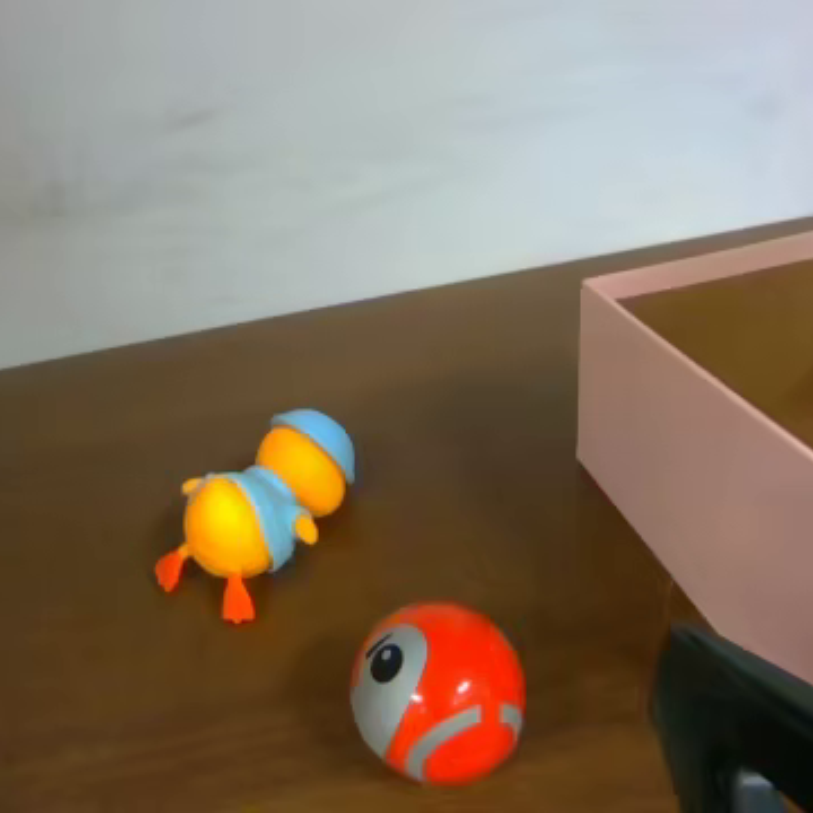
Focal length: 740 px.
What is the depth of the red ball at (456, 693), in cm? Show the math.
Real size ~ 5.4 cm
Edges: (353, 693), (522, 693)
Apparent size = 522 - 353 = 169 px
Distance from the camera = focal length * real size / apparent size = 740 * 5.4 / 169 = 23.6 cm
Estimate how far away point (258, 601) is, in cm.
34.5
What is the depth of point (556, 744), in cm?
25.7
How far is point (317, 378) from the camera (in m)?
0.524
